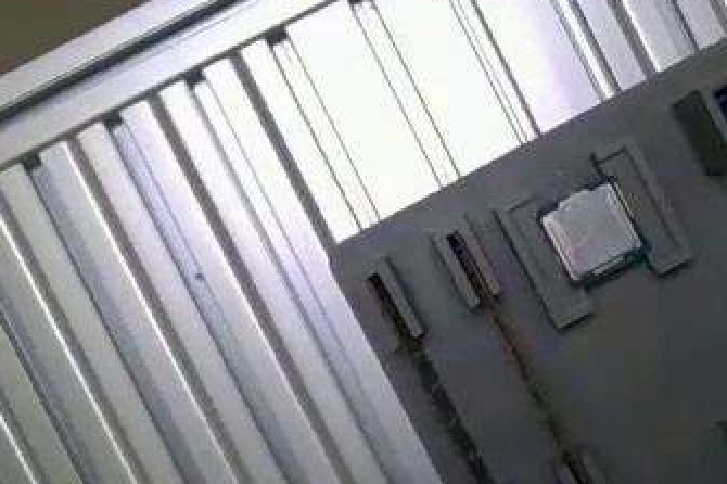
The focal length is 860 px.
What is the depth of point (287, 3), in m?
0.362
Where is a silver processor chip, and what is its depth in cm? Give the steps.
Location: (591, 231)
Endpoints: (572, 193), (610, 269)
Size in the image = √((610 − 572)² + (269 − 193)²) = 85 px
Real size ≈ 3.5 cm
Depth = focal length × real size ÷ size in the image = 860 × 3.5 ÷ 85 = 35.4 cm
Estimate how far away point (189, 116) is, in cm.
36.4
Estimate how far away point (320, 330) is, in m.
0.367
